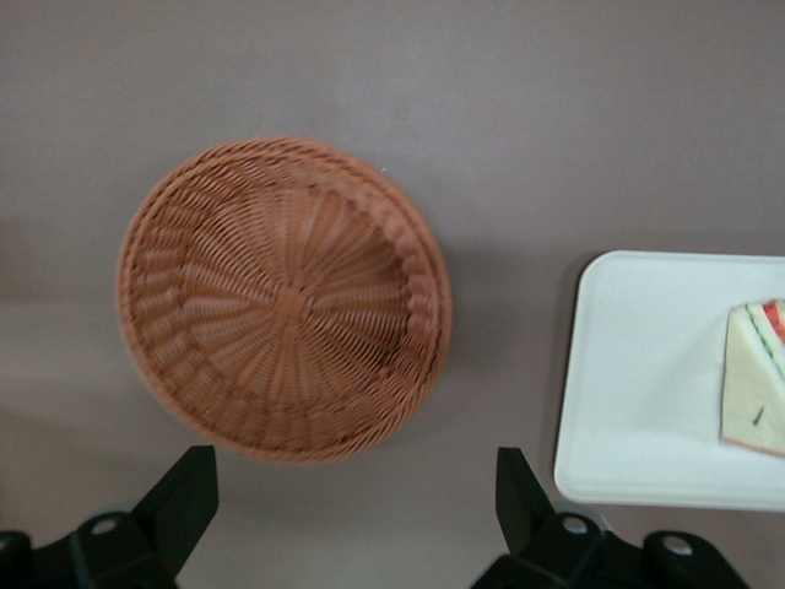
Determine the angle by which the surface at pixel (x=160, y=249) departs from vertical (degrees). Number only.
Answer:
32
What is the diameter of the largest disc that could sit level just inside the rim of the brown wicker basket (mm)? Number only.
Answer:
273
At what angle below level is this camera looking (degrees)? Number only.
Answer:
76
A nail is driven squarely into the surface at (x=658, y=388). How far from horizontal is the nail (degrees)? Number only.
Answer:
90
